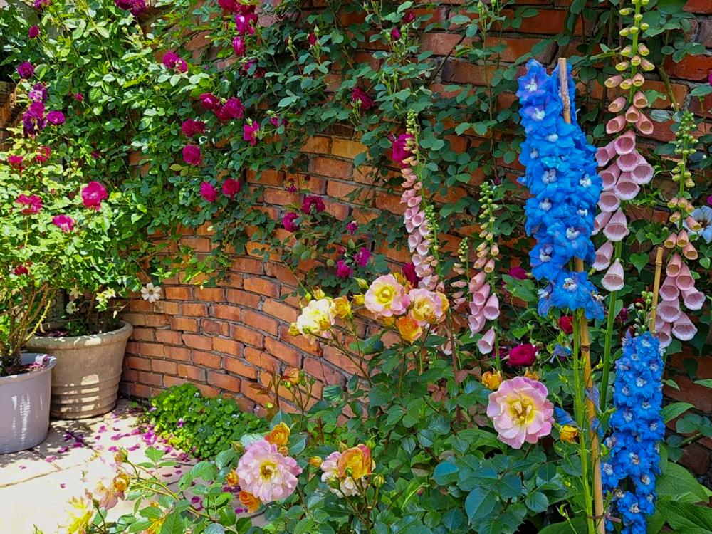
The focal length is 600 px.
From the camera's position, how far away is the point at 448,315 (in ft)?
3.85

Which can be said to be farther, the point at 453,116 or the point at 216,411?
the point at 216,411

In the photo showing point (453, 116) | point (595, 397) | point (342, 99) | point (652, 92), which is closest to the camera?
point (595, 397)

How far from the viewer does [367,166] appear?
1861 mm

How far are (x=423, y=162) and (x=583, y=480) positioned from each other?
37.0 inches

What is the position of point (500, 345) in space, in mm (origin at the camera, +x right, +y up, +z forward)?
(363, -197, 1505)

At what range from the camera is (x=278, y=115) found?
200 cm

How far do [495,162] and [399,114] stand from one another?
0.90ft

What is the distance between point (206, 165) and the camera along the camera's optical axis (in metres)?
2.44

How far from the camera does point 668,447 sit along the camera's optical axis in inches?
47.1

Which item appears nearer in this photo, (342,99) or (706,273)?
(706,273)

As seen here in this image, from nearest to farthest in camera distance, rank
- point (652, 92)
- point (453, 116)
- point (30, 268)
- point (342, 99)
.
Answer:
point (652, 92) → point (453, 116) → point (342, 99) → point (30, 268)

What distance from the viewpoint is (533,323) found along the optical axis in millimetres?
1392

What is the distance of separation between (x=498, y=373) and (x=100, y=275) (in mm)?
2220

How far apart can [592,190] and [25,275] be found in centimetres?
234

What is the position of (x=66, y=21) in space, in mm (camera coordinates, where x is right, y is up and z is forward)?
(-1239, 1053, 2574)

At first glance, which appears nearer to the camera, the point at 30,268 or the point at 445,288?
the point at 445,288

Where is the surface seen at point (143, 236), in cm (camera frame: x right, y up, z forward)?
(-96, 14, 272)

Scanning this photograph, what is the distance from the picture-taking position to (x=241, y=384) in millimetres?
2574

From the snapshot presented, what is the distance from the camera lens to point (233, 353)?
258 cm

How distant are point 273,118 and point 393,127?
514mm

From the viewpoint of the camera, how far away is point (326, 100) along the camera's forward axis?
196cm

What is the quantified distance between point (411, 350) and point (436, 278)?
32 cm
